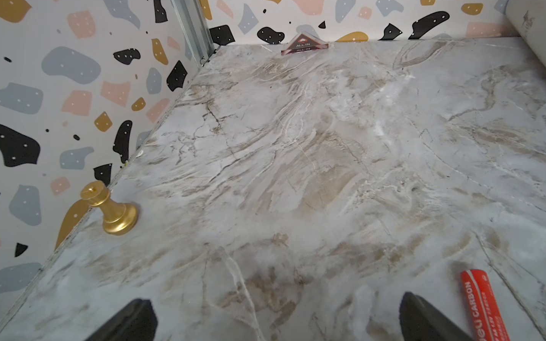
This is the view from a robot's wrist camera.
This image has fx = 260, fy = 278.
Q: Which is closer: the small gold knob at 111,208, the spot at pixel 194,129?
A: The small gold knob at 111,208
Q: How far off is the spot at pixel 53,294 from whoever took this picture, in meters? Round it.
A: Around 0.20 m
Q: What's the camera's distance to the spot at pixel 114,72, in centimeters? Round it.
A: Around 34 cm
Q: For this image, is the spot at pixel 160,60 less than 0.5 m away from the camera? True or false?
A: True
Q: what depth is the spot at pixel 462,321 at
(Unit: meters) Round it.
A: Around 0.15 m
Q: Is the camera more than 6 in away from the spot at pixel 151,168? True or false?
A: True
